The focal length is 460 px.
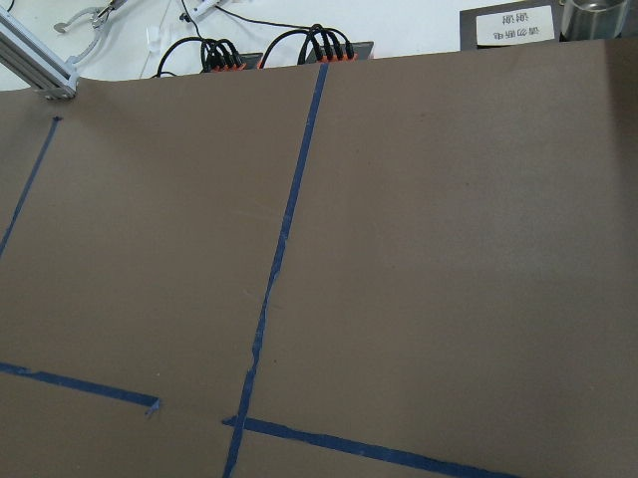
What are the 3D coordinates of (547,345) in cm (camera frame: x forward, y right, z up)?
(35.8, 17.7, -8.4)

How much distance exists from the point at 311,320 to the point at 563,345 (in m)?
0.21

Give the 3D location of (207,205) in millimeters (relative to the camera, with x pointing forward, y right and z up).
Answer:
(516, -126, 36)

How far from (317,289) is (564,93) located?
29.7 cm

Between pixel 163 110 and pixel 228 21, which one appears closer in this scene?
pixel 163 110

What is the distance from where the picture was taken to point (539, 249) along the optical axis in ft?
1.27

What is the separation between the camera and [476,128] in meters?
0.45

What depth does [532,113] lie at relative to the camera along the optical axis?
435 mm

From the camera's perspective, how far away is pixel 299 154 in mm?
503

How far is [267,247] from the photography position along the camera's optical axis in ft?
1.55

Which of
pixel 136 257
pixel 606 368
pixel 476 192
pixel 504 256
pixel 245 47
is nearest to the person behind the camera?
pixel 606 368

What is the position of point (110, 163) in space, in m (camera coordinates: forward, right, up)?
(0.592, -0.270, 0.095)

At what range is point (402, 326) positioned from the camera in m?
0.40

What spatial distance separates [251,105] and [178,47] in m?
0.32

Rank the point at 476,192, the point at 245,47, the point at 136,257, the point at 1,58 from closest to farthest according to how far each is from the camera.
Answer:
1. the point at 476,192
2. the point at 136,257
3. the point at 1,58
4. the point at 245,47

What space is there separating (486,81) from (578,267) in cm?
20.7

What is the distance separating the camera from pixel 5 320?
54.7 cm

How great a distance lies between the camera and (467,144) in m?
0.44

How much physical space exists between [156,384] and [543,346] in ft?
1.16

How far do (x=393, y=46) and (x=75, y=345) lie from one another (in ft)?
1.81

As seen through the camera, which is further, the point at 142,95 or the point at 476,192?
the point at 142,95

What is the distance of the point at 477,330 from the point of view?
0.38 m
